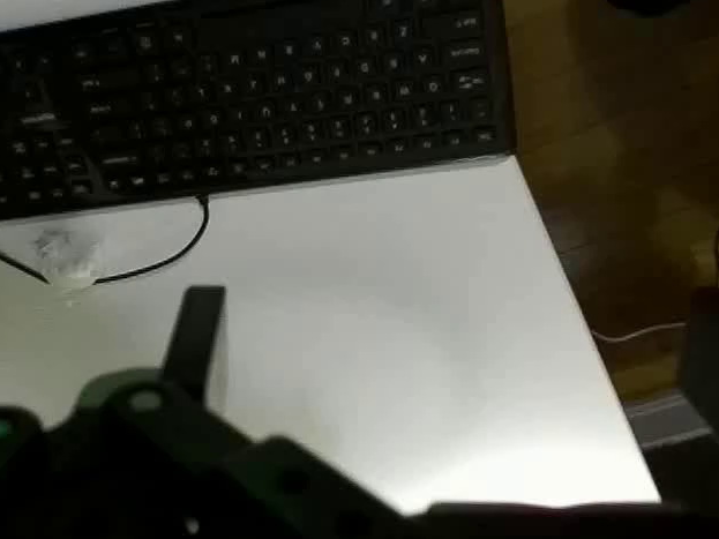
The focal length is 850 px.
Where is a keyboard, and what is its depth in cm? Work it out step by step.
Position in the image: (322, 76)
Opposite edges: (181, 1), (209, 192)
Apparent span = √((209 - 181)² + (192 - 1)²) = 193 px
Physical span ≈ 13.4 cm
Distance = focal length · physical span / apparent span = 850 · 13.4 / 193 = 59.0 cm
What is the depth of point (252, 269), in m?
0.66
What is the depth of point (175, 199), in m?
0.62
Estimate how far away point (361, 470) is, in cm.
73.3
